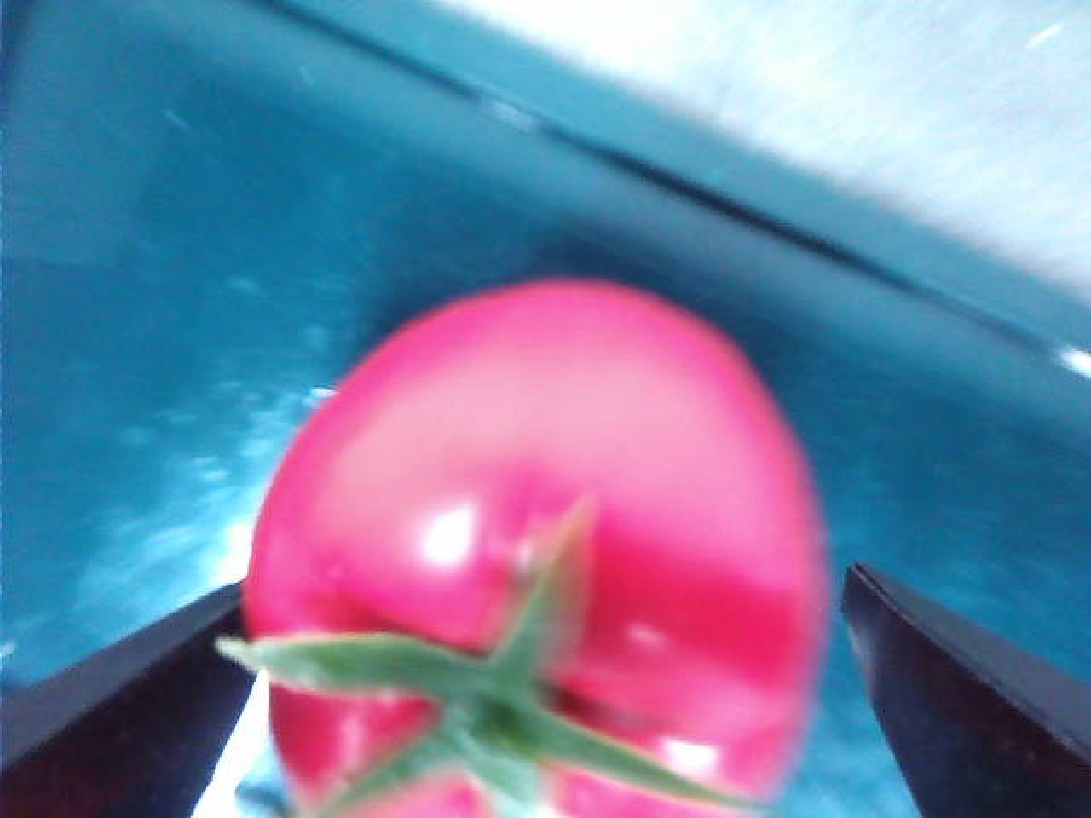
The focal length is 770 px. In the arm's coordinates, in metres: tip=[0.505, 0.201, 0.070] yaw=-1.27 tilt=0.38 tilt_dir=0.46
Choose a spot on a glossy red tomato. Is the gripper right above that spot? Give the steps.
Glossy red tomato: at (529, 399)
Spot straight below the gripper: (565, 591)
Offset right in the picture: about -0.002 m
Offset up in the picture: about 0.030 m
Picture right, in the arm's axes = (cos(yaw), sin(yaw)) = (cos(-1.27), sin(-1.27)) = (0.296, -0.955)
Picture up, in the arm's axes = (-sin(yaw), cos(yaw)) = (0.955, 0.296)
Move = offset right * picture right + offset up * picture up = -0.002 * (0.296, -0.955) + 0.030 * (0.955, 0.296) = (0.028, 0.011) m
Target = tip + move = (0.505, 0.201) + (0.028, 0.011) = (0.533, 0.212) m
Length of the move = sqrt(0.028^2 + 0.011^2) = 0.030 m
Lined up (within 0.02 m)? 0.030 >= 0.02, so no
